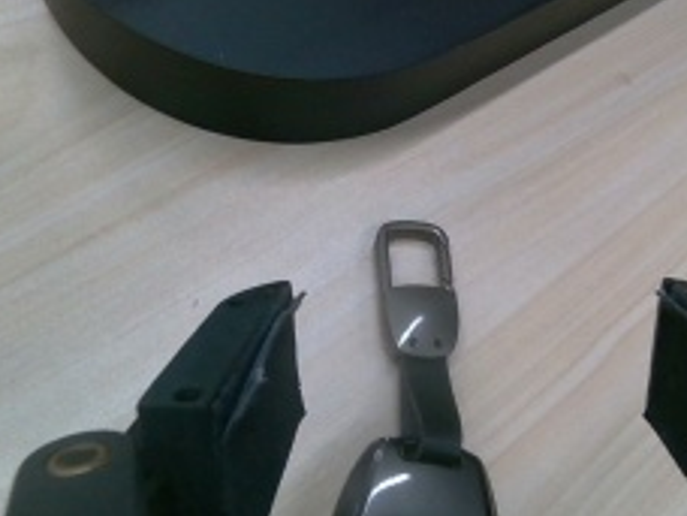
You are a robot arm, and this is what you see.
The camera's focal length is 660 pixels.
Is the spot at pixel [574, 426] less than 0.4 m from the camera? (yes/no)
yes
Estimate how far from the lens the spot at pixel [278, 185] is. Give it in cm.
about 19 cm
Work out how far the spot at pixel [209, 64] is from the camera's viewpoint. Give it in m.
about 0.17 m
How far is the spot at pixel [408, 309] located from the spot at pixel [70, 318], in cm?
about 8 cm
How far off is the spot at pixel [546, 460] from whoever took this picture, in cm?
about 17 cm
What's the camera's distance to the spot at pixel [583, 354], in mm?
about 185 mm
